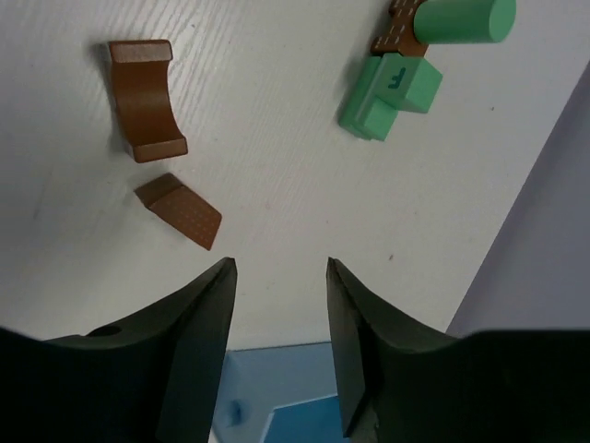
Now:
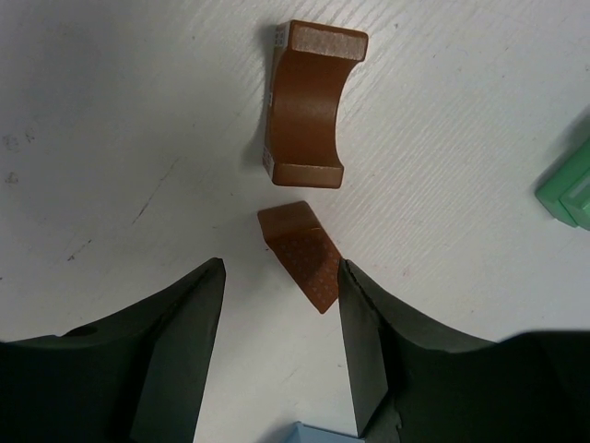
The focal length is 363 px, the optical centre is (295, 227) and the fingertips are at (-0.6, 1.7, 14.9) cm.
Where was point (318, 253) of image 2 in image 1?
[195, 209]
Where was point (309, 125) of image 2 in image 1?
[150, 113]
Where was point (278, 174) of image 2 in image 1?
[138, 155]
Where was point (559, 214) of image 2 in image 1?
[358, 134]
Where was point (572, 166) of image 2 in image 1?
[354, 97]
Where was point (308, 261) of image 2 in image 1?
[188, 217]
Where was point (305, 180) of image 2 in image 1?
[160, 154]
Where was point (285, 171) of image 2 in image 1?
[142, 151]
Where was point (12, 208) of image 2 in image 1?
out of view
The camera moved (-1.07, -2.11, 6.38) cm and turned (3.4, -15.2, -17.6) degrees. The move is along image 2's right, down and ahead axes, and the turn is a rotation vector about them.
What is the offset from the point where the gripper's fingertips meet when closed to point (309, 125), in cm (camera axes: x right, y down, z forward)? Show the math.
Same point in image 1: (150, 113)
Lens distortion: small, but there's too little parallax to triangulate reliably
Estimated depth: about 14.8 cm
Right of the camera = (x - centre x) * depth / focal length = (309 - 295) * 14.8 / 363 = 0.6 cm
Down from the camera = (y - centre y) * depth / focal length = (125 - 227) * 14.8 / 363 = -4.2 cm
From the fingertips = (right, down, depth) - fingertips = (0.6, -4.2, 14.8) - (-0.6, 1.7, 14.9) = (1.2, -5.9, -0.1) cm
Between the fingers? no
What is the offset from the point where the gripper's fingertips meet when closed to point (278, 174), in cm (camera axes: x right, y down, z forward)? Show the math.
Same point in image 1: (138, 155)
Lens distortion: small
With the camera's turn undone = (138, 155) rotated by (-3.4, 15.2, 17.6) degrees = (266, 154)
Disparity in y = 154 - 174 = -20 px
Pixels from centre = 154 - 227 = -73 px
Depth = (focal length * move down - pixels from centre * move ahead) / disparity = (363 * (-2.11) - (-73) * 6.38) / (-20) = (-765.93 - (-465.74)) / (-20) = -300.19 / (-20) = 15.0 cm
Right of the camera = (x - centre x) * depth / focal length = (278 - 295) * 15.0 / 363 = -0.7 cm
Down from the camera = (y - centre y) * depth / focal length = (174 - 227) * 15.0 / 363 = -2.2 cm
From the fingertips = (right, down, depth) - fingertips = (-0.7, -2.2, 15.0) - (-0.6, 1.7, 14.9) = (-0.1, -3.9, 0.1) cm
Between the fingers? no
